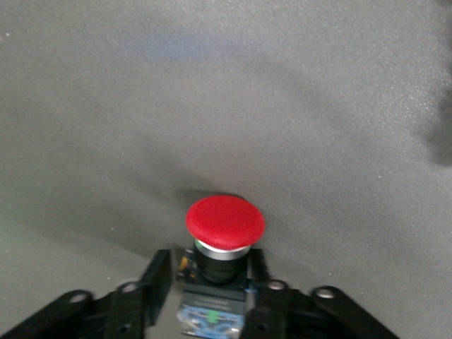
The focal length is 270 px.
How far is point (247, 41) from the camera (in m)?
0.123
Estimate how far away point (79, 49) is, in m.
0.132
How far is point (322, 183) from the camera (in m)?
0.143
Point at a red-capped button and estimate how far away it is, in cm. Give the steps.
Pixel: (224, 222)
Opposite edges: (186, 222), (264, 222)
Span in the image = 264 - 186 = 78 px
Physical span ≈ 3.8 cm
Depth = focal length · physical span / span in the image = 270 · 3.8 / 78 = 13.2 cm
